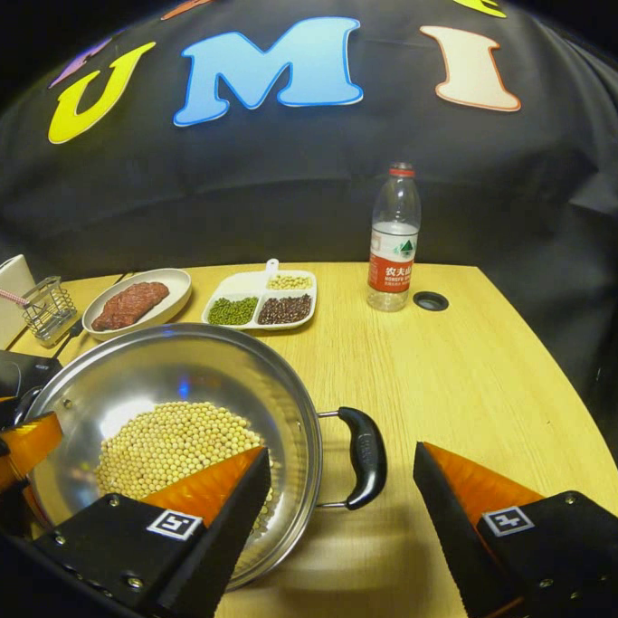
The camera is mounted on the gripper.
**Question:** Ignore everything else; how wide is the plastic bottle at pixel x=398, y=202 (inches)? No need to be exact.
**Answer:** approx. 2 inches

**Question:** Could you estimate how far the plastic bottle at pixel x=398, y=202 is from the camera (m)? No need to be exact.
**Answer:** approx. 0.32 metres

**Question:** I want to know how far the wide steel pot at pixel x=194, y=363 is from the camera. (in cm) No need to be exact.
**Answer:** approx. 25 centimetres

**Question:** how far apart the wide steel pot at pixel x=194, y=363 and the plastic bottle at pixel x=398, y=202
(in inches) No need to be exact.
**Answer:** approx. 12 inches

